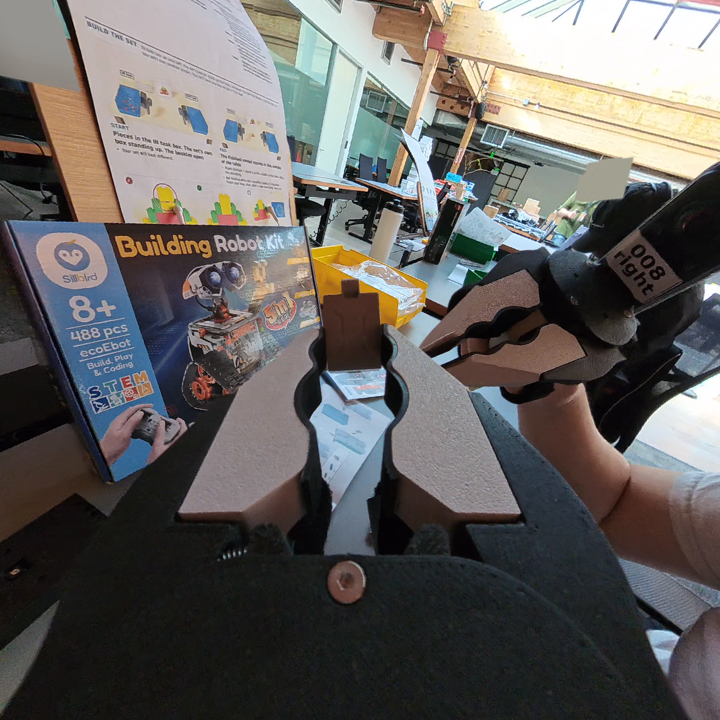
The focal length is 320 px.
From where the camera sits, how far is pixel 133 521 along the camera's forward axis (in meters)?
0.062

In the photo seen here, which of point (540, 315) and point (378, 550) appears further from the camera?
point (378, 550)

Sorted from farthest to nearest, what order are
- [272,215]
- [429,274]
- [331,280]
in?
1. [429,274]
2. [331,280]
3. [272,215]

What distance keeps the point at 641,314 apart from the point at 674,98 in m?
5.897

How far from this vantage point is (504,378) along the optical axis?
6.71 inches

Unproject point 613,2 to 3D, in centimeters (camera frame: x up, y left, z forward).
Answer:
(523.8, -372.3, 471.6)

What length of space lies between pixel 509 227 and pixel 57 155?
418.4 centimetres

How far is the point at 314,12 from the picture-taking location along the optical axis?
4569 mm

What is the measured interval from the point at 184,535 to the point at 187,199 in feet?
1.476

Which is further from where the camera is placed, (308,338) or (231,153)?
(231,153)

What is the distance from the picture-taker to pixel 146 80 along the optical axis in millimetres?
338

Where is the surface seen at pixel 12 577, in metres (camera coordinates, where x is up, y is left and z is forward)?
(-0.152, 0.242, 0.221)

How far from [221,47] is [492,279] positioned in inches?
19.15

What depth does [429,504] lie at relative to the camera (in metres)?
0.066

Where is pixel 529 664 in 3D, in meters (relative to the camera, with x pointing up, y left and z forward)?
(-0.040, -0.022, 0.042)

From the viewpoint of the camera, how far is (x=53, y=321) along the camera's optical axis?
24.8 cm

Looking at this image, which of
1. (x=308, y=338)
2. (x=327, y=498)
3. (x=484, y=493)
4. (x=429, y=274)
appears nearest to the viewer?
(x=484, y=493)

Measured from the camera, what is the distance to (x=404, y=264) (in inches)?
49.87

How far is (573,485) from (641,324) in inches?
38.30

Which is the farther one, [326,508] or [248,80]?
[248,80]

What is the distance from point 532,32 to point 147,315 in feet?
23.375

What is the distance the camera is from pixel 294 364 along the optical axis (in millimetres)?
107

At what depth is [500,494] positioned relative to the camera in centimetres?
6.7
